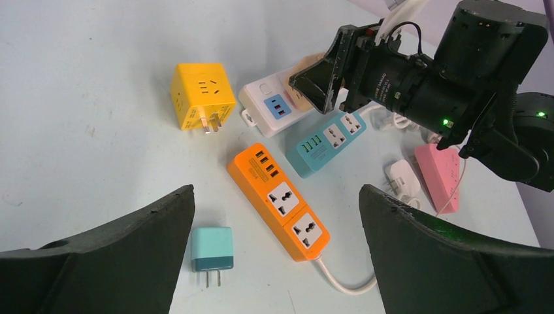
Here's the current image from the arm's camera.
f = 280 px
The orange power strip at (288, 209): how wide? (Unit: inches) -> ~2.2 inches
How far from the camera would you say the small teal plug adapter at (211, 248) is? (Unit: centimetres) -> ~29.4 centimetres
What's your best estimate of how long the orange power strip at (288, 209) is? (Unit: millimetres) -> ~158 millimetres
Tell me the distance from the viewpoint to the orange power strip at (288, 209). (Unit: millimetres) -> ~350 millimetres
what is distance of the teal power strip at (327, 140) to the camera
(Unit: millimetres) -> ~425 millimetres
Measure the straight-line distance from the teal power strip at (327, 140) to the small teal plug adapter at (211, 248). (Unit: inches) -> ~9.0 inches
